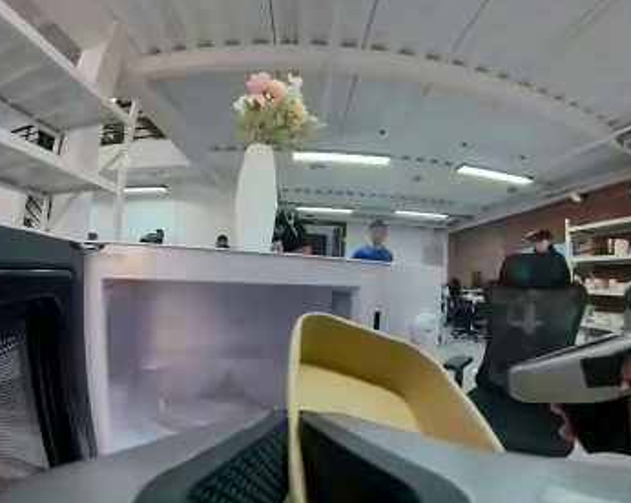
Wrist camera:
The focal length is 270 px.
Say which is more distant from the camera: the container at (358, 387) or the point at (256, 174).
point at (256, 174)
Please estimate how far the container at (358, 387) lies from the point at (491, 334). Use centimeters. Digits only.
139.9
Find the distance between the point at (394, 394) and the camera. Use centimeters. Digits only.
18.1
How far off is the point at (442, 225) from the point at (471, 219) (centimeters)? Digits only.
57.0
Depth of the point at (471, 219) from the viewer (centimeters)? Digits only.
449.3
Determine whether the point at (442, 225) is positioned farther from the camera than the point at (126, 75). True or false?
true
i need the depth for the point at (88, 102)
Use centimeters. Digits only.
106.9
